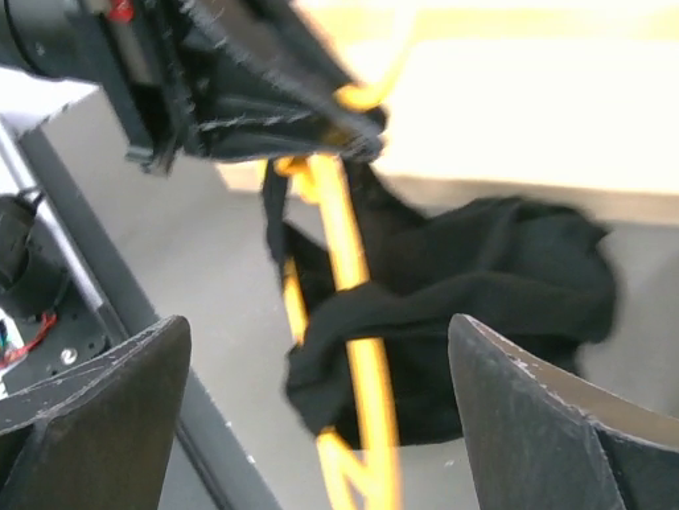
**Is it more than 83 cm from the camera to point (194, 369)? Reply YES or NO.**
NO

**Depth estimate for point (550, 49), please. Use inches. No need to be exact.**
Close to 22 in.

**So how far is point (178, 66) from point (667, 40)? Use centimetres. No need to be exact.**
The distance is about 56 cm.

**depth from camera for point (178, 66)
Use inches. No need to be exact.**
7 in or so.

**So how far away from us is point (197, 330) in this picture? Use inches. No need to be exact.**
That's 19 in.

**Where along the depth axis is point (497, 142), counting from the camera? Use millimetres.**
The depth is 518 mm.

